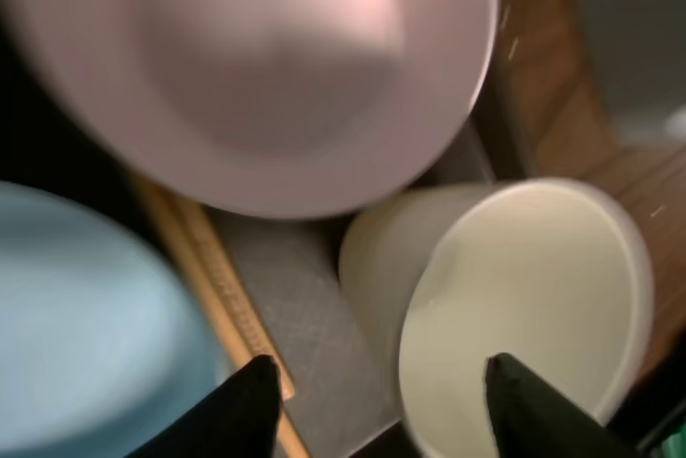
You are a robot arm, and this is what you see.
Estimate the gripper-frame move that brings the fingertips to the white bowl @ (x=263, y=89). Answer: 41 millimeters to the left, 52 millimeters up and 85 millimeters forward.
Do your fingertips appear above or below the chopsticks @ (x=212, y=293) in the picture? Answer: Below.
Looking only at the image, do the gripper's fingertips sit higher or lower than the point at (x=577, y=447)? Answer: Higher.
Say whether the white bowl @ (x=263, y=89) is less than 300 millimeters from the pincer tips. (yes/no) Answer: Yes.
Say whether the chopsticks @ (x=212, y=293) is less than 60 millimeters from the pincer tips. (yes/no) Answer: No.
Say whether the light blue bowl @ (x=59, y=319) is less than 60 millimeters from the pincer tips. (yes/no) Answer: No.
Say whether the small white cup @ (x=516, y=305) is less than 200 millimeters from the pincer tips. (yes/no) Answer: Yes.
